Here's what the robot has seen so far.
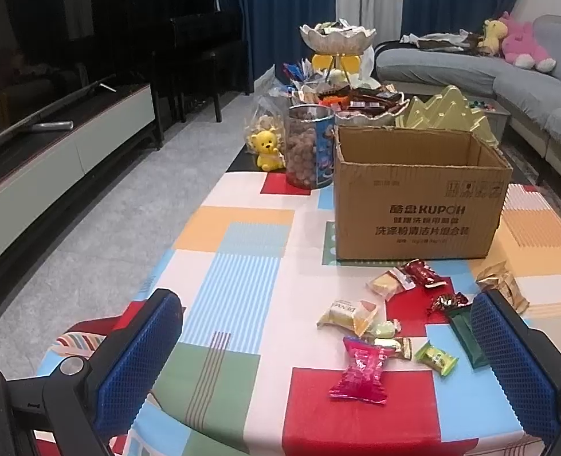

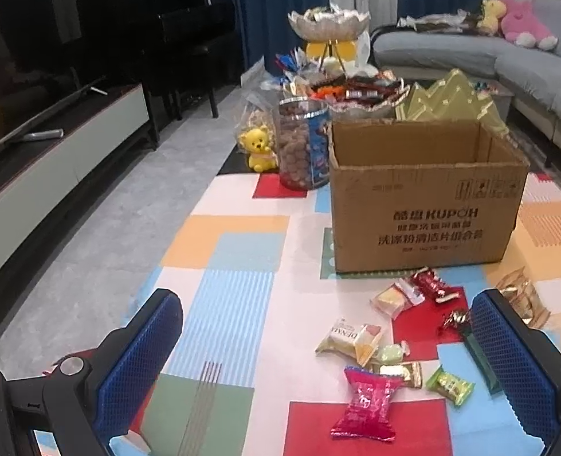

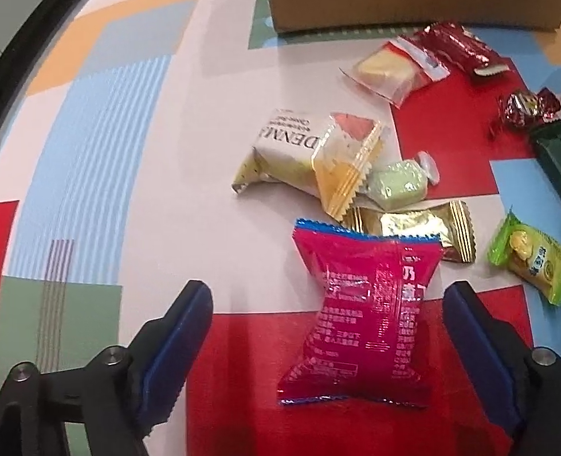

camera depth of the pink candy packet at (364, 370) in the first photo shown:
32.4 centimeters
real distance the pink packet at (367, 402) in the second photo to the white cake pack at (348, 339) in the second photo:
7.2 centimeters
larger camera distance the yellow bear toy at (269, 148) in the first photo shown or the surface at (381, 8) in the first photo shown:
the surface at (381, 8) in the first photo shown
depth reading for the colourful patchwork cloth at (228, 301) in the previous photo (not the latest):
43.7 centimeters
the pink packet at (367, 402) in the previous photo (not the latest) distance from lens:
27.9 centimeters
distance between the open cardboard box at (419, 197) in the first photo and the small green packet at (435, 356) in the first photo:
19.6 centimeters
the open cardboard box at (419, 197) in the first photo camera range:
41.5 centimeters
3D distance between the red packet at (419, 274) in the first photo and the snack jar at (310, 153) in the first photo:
30.5 centimeters
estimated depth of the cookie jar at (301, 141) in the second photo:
56.7 centimeters
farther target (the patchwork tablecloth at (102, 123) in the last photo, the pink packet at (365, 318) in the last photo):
the patchwork tablecloth
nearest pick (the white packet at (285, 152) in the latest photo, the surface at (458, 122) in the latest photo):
the white packet at (285, 152) in the latest photo
